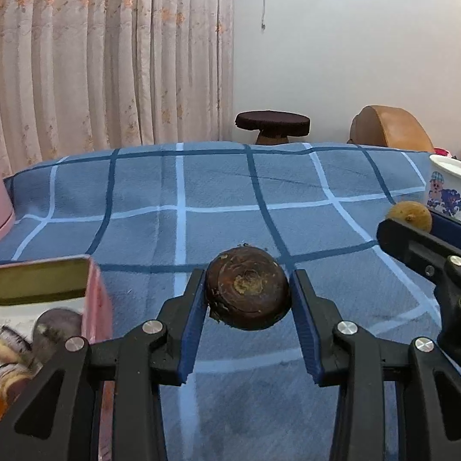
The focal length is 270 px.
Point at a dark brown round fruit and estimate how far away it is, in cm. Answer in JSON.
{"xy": [246, 290], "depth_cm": 10.4}
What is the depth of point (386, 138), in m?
1.154
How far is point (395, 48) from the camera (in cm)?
180.5
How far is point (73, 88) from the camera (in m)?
0.907
